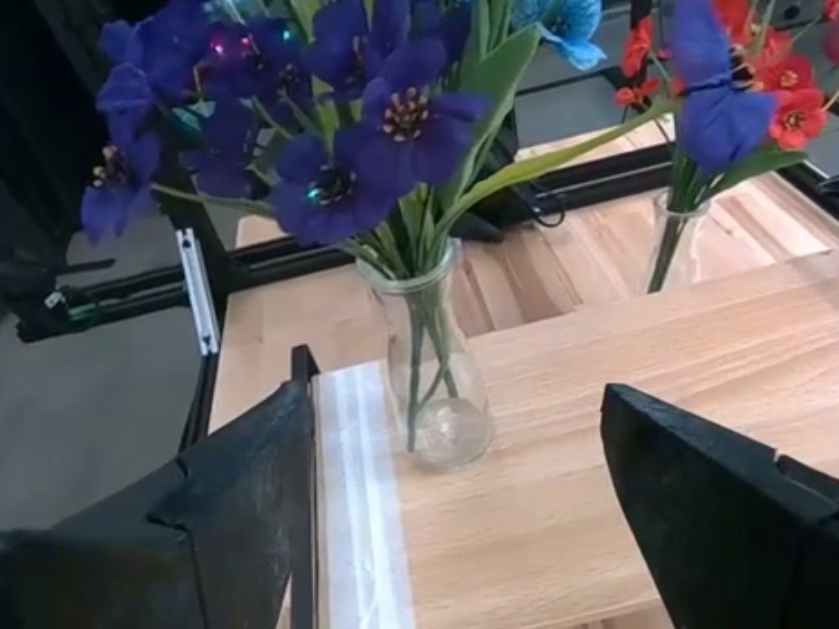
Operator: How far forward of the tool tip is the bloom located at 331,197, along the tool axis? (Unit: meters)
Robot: 0.064 meters
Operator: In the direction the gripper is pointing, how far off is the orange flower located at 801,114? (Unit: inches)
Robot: 11.5 inches
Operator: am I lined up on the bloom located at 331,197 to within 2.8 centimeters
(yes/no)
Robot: No
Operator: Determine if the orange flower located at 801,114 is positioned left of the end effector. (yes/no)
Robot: No
